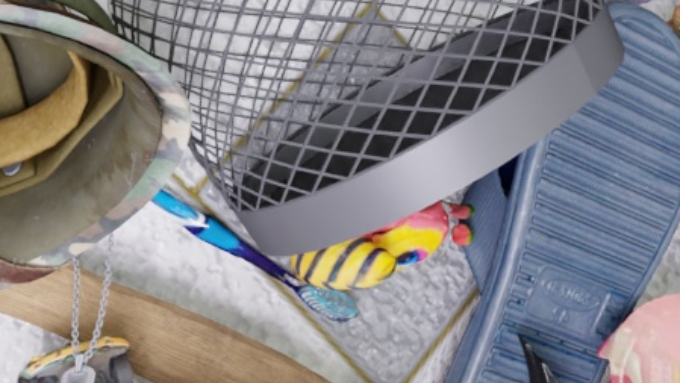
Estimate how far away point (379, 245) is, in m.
0.645
